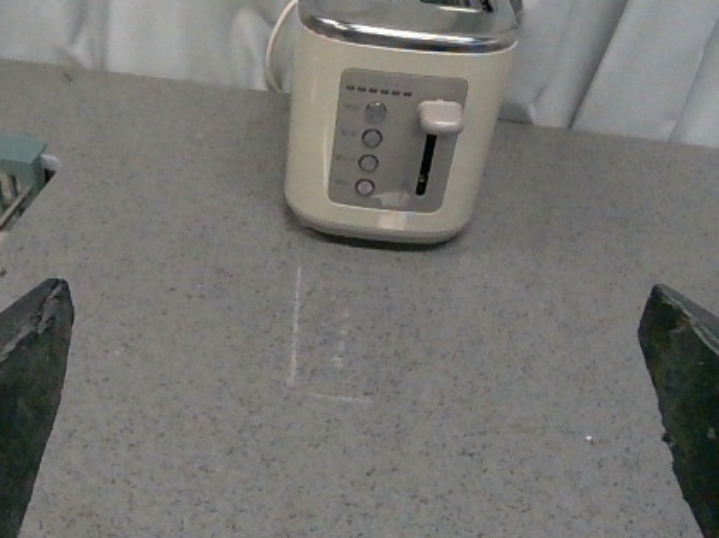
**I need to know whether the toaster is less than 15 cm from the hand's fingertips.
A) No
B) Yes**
A

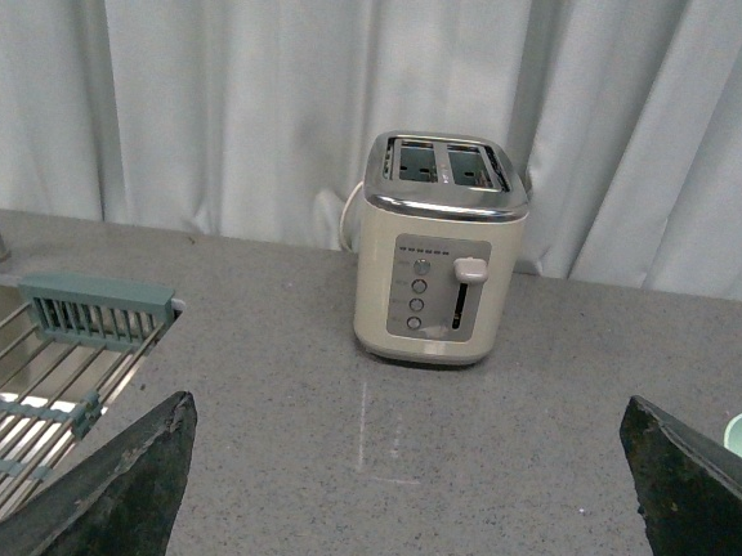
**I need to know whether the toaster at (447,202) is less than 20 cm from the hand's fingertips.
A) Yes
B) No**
B

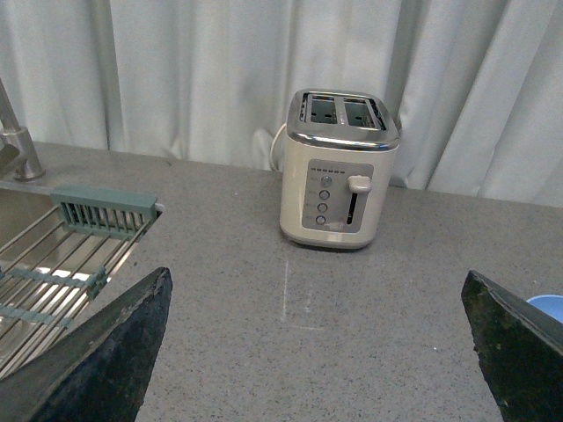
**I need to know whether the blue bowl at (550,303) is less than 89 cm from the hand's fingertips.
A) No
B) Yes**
B

